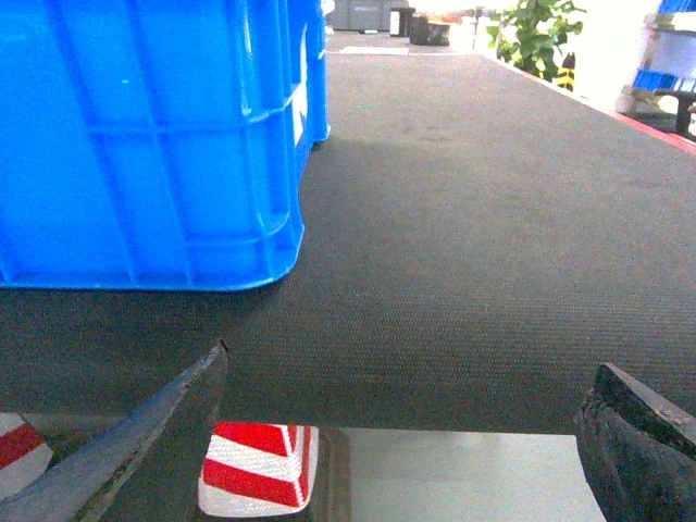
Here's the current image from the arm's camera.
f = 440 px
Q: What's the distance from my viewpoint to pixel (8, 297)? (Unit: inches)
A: 9.4 in
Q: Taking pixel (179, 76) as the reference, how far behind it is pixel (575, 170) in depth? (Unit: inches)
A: 10.1 in
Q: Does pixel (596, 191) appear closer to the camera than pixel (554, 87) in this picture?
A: Yes
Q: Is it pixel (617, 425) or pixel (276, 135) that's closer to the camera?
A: Pixel (617, 425)
